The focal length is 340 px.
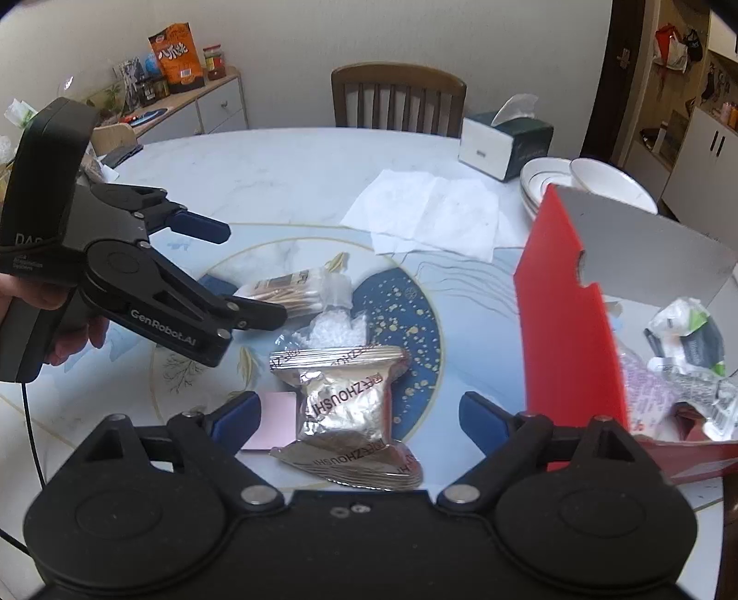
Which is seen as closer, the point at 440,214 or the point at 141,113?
the point at 440,214

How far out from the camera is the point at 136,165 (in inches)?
20.93

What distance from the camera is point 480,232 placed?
0.35m

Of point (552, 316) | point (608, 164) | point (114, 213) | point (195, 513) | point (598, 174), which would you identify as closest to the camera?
point (195, 513)

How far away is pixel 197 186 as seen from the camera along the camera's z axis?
1.450 feet

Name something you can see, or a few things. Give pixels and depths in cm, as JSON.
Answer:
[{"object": "foil snack packet", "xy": [350, 406], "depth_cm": 18.8}, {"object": "pink note", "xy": [276, 420], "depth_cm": 21.3}]

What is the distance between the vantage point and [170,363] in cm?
25.4

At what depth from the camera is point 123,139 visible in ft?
1.96

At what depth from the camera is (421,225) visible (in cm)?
35.5

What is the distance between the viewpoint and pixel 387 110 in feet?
3.42

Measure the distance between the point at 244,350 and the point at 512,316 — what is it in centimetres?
22.7

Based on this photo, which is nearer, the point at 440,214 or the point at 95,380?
the point at 95,380

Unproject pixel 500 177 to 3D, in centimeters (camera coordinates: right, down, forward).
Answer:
(19.3, -19.1, 42.3)

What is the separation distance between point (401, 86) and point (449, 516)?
1.22 meters

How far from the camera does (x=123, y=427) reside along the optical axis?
70mm

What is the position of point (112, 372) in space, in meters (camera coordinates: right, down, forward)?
(-0.223, 0.051, 0.245)

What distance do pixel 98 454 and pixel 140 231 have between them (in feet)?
0.49

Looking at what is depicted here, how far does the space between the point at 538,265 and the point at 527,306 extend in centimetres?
3.7
